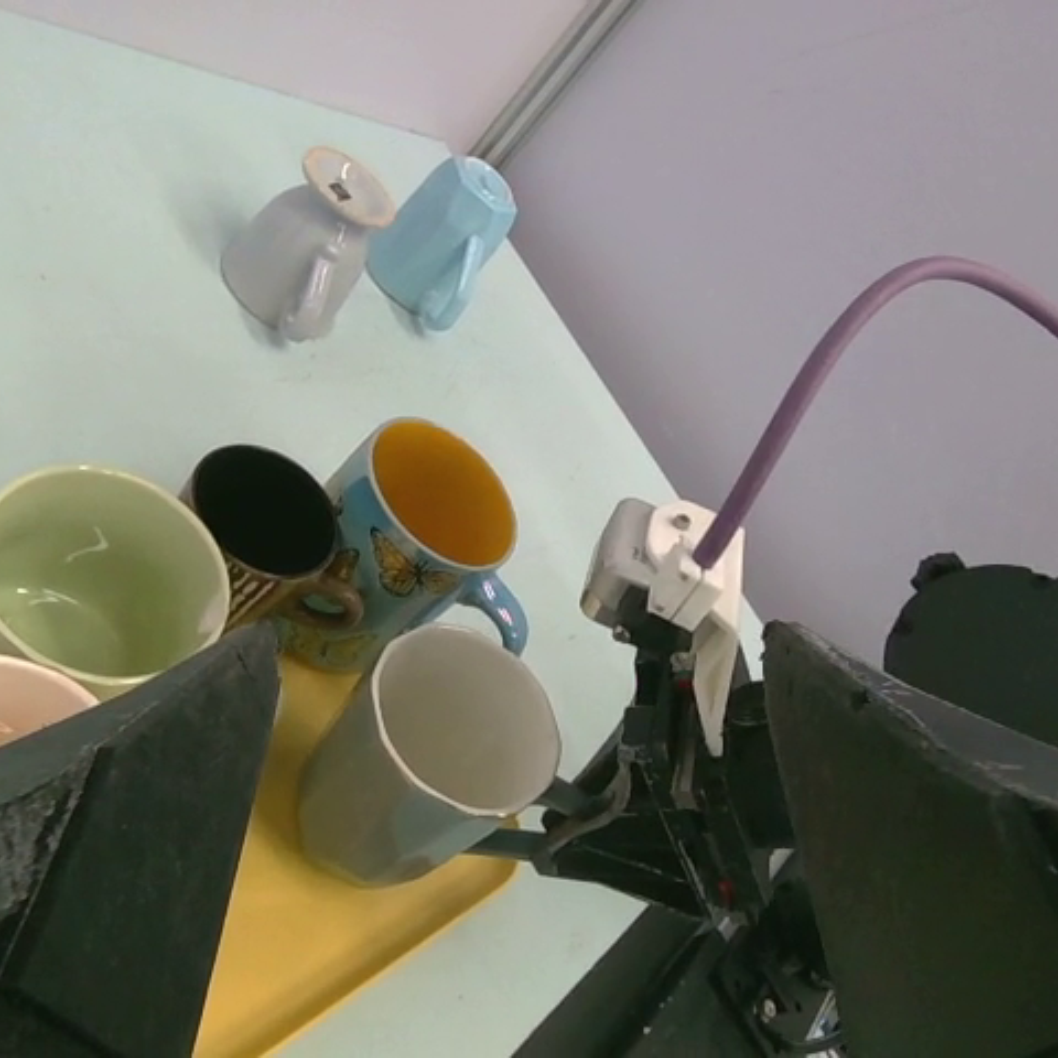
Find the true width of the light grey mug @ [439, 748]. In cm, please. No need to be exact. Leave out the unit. 11
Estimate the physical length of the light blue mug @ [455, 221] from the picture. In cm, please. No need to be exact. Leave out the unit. 12
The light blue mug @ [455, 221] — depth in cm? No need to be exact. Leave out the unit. 64
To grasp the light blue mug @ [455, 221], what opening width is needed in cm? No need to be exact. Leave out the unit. 8
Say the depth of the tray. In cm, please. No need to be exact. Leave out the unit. 36
